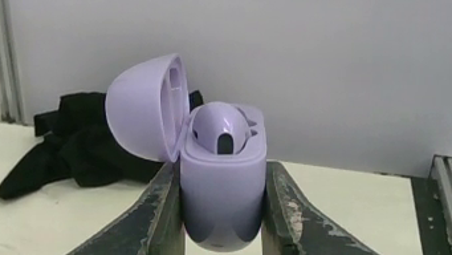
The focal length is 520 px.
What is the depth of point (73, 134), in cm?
69.7
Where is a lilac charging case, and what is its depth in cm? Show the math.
Position in the image: (151, 122)
Edges: (141, 64), (260, 221)
Size in the image = √((260 - 141)² + (221 - 64)²) = 197 px
Physical size ≈ 4.7 cm
Distance from the camera = focal length × physical size / size in the image = 520 × 4.7 / 197 = 12.4 cm
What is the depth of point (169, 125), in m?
0.12
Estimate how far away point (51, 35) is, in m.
0.86
